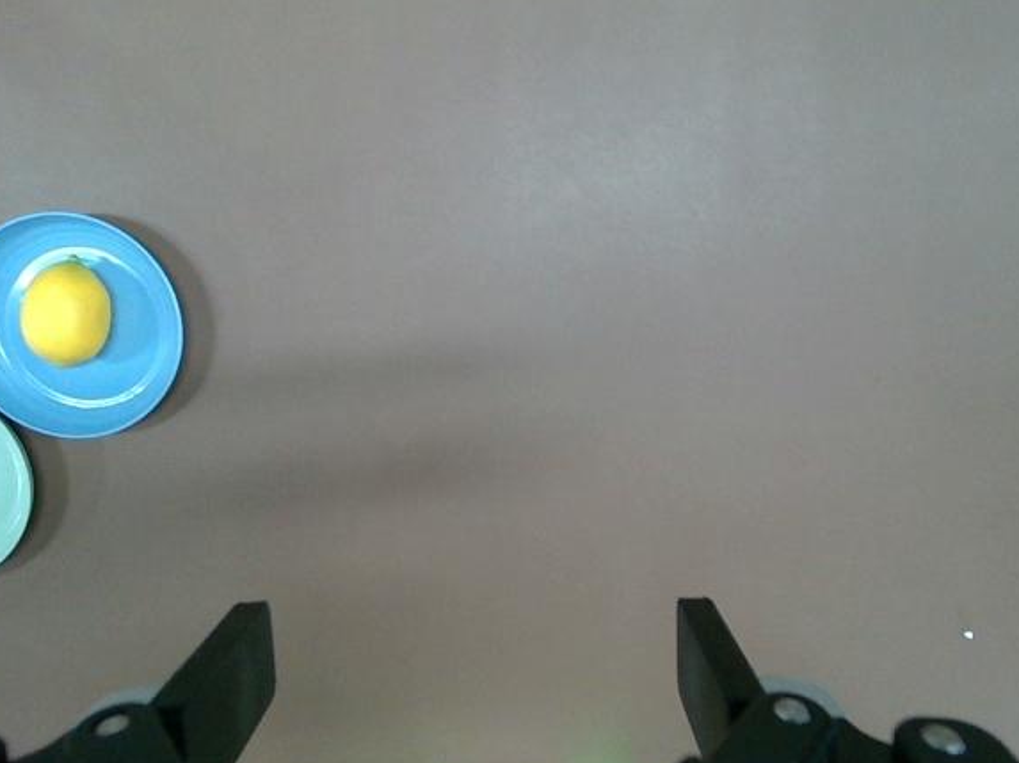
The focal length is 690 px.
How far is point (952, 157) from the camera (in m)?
0.597
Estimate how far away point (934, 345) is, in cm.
62.2
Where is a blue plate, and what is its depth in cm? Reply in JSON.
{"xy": [136, 377], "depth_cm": 61.0}
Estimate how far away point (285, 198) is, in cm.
59.9
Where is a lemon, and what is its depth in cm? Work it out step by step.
Location: (66, 313)
Edge pixels: (32, 350), (101, 281)
Size in the image = √((101 − 32)² + (350 − 281)²) = 98 px
Real size ≈ 7.7 cm
Depth = focal length × real size / size in the image = 690 × 7.7 / 98 = 54.2 cm
